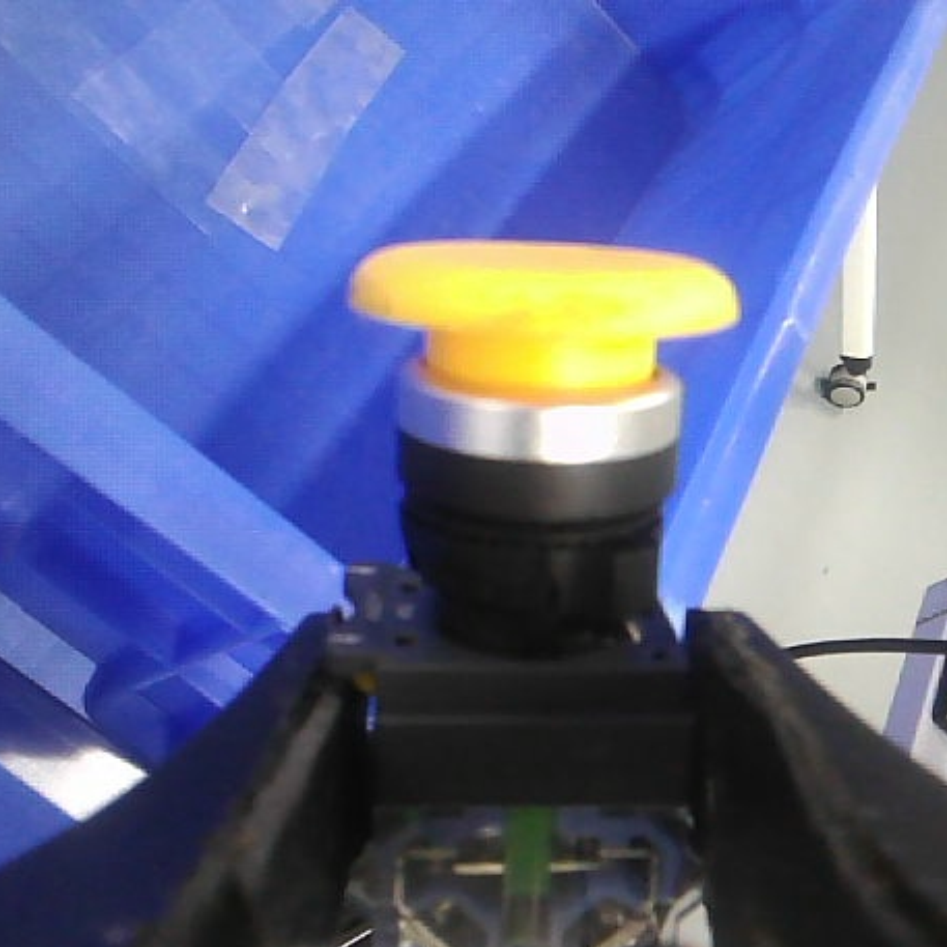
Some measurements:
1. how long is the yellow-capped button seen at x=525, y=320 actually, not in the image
3.6 cm.
